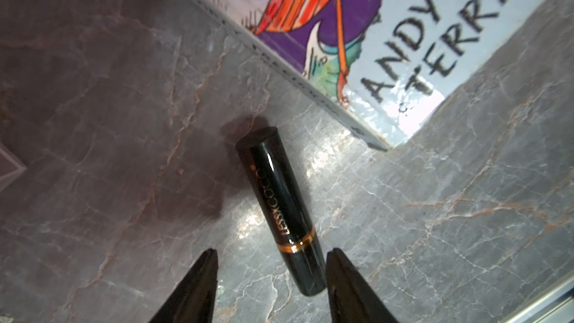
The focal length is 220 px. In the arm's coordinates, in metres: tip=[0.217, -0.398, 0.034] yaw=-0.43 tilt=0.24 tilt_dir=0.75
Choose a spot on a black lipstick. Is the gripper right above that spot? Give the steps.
Black lipstick: at (260, 149)
Going straight down, the gripper lands at: (268, 227)
Offset right in the image ≈ -0.004 m
Offset up in the image ≈ 0.047 m
Image right, in the arm's axes = (cos(yaw), sin(yaw)) = (cos(-0.43), sin(-0.43)) = (0.909, -0.417)
Image up, in the arm's axes = (-sin(yaw), cos(yaw)) = (0.417, 0.909)
Move = offset right * image right + offset up * image up = -0.004 * (0.909, -0.417) + 0.047 * (0.417, 0.909) = (0.016, 0.044) m
New position = tip + move = (0.217, -0.398) + (0.016, 0.044) = (0.233, -0.354) m
Distance to move = sqrt(0.016^2 + 0.044^2) = 0.047 m
Lined up (within 0.02 m)? 0.047 >= 0.02, so no
